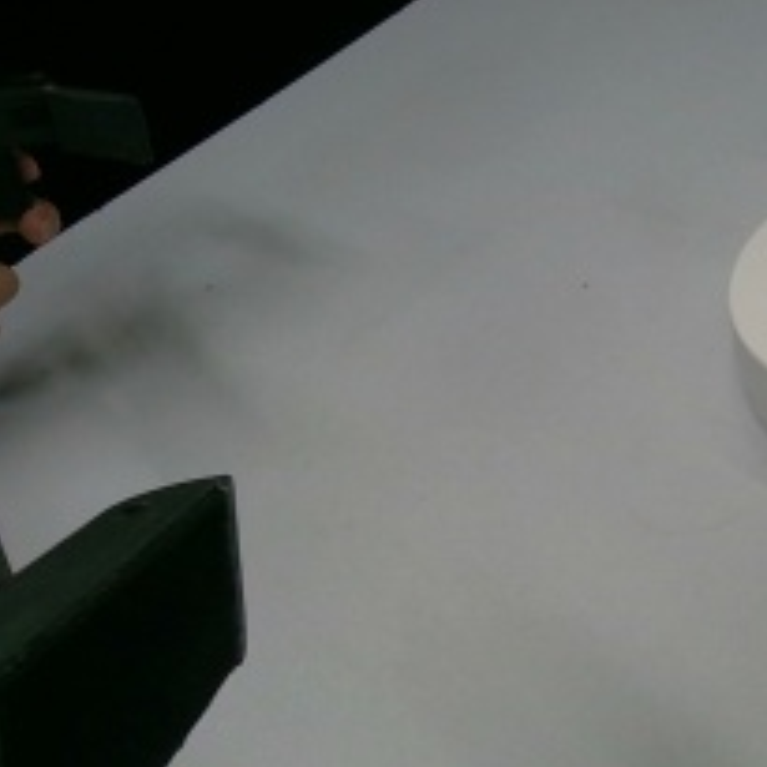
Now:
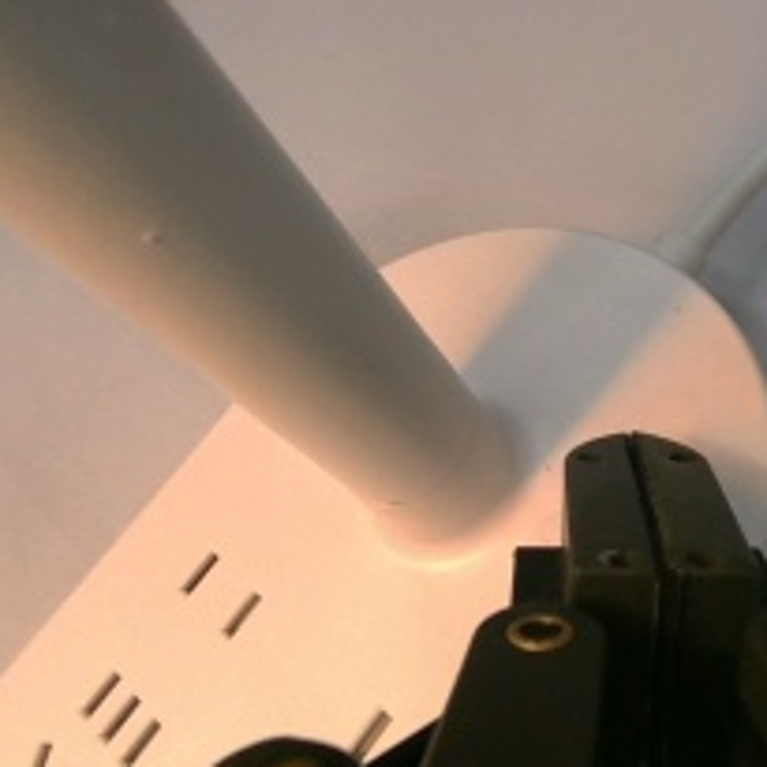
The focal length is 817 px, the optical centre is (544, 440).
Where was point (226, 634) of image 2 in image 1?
out of view
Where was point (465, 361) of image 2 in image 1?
out of view
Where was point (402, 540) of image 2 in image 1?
out of view
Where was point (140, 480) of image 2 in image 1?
[750, 199]
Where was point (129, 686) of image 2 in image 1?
out of view
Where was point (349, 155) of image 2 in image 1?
out of view
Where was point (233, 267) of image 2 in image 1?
out of view
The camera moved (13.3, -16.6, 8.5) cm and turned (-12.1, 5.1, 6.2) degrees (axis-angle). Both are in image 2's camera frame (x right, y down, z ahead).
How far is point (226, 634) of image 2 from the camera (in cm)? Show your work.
Match in image 1: out of view, so can't triangulate
Depth ≈ 12.9 cm
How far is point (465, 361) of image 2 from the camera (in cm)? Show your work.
Match in image 1: out of view, so can't triangulate
Depth ≈ 13.7 cm
